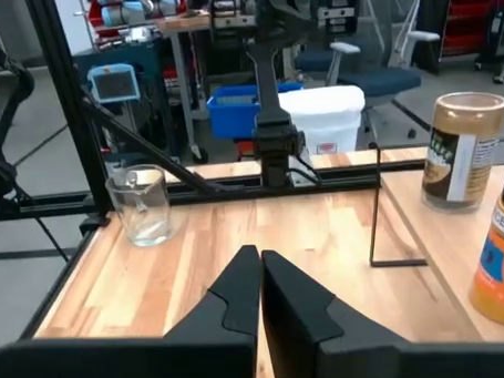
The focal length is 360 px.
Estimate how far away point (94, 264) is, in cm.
61.8
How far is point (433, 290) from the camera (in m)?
0.475
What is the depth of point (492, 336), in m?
0.247
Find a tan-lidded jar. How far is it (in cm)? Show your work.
Pixel: (470, 112)
Opposite edges: (445, 208), (474, 92)
Size in the image = √((474 − 445)² + (208 − 92)²) = 120 px
True size ≈ 11.8 cm
Depth = focal length × true size ÷ size in the image = 360 × 11.8 ÷ 120 = 35.4 cm
